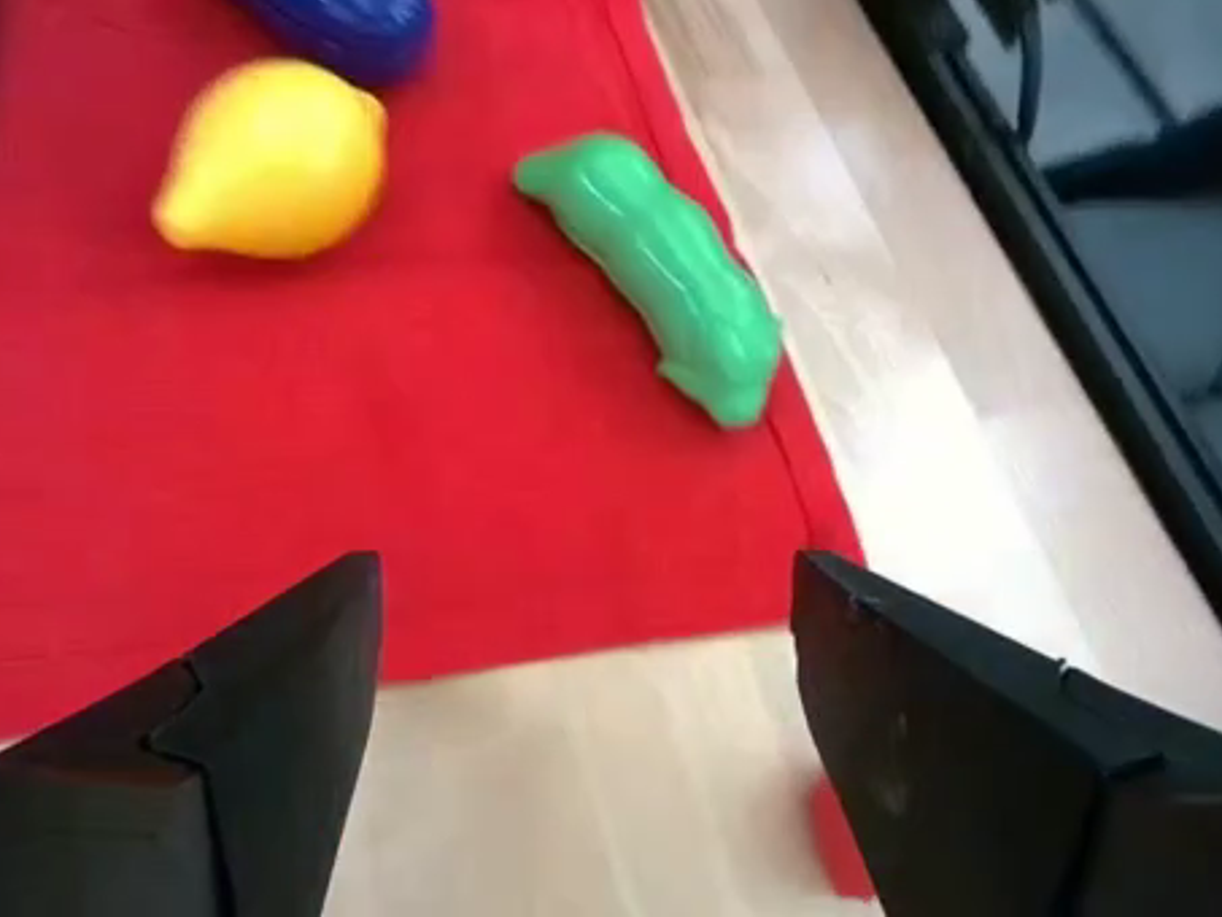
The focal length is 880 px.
[request] Grasp planning: width of the lemon at 268,198? (Unit: cm) Roughly is fine.
[reply] About 5 cm
